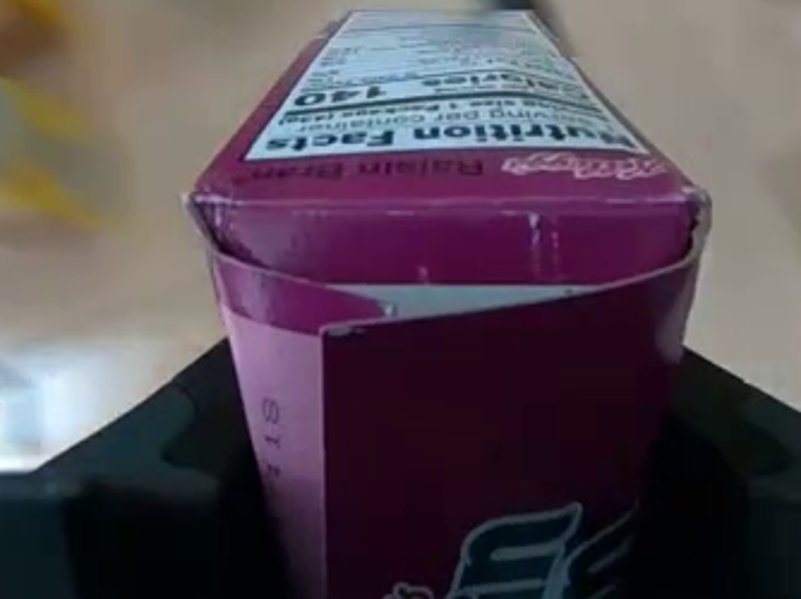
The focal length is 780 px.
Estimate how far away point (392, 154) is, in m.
0.06
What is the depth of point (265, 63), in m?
0.31
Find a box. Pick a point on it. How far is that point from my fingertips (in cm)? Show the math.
Where the fingertips would meet: pixel (444, 325), depth ≈ 11.0 cm
Box: pixel (454, 226), depth ≈ 5.5 cm
Forward = object depth − fingertip depth = 5.5 − 11.0 = -5.5 cm
Right of the fingertips ≈ -0.4 cm
Down from the fingertips ≈ -1.7 cm
Total distance = √(forward² + right² + down²) = √((-5.5)² + (-0.4)² + (-1.7)²) = 5.8 cm
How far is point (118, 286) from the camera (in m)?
0.31
